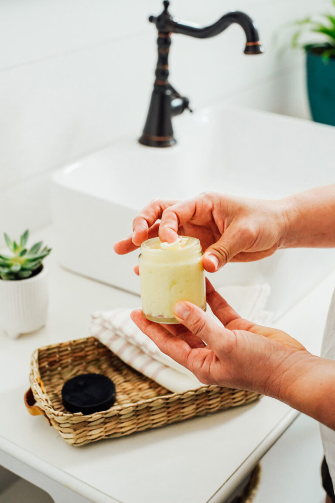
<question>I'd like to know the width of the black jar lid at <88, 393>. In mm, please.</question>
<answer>62</answer>
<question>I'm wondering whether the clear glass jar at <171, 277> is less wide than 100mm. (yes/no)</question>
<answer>yes</answer>
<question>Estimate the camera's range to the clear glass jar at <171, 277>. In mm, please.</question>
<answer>906</answer>
